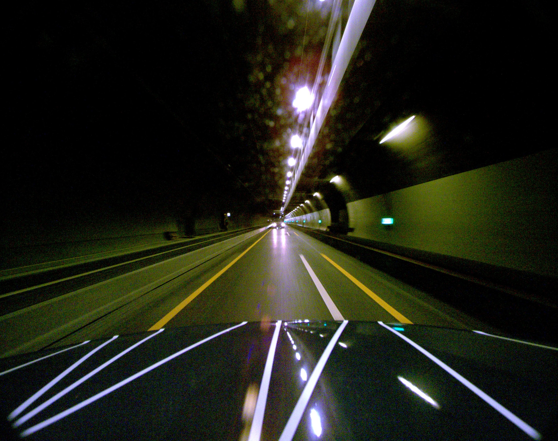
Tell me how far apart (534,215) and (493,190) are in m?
1.14

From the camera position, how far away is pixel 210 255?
8.29 m

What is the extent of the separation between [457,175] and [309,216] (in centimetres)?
3543

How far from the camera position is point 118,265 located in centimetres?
831

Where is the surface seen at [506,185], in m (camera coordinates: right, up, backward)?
(6.33, 1.03, -5.48)

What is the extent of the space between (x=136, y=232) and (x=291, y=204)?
32.5m

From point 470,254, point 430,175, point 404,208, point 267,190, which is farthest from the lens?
point 267,190

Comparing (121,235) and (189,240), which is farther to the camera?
(189,240)

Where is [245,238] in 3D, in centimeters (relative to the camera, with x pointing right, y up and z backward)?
(-288, -128, -1644)

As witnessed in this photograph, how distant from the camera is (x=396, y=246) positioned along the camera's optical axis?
10.6 meters

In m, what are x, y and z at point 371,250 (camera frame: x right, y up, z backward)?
(4.67, -1.45, -10.06)

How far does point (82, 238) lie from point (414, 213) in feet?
55.3

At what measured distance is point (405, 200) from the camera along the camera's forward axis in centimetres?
997

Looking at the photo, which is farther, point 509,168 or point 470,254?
point 470,254

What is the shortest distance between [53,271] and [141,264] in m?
2.86

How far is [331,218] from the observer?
25.3 m

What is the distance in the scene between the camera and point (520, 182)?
5.15m

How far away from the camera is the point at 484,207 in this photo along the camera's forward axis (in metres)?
6.16

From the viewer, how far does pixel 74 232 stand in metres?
9.83

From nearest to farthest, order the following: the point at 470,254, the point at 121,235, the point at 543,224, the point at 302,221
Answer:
the point at 543,224 → the point at 470,254 → the point at 121,235 → the point at 302,221

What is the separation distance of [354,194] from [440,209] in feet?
26.6

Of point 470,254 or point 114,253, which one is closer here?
point 470,254

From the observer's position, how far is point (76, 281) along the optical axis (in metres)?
6.02
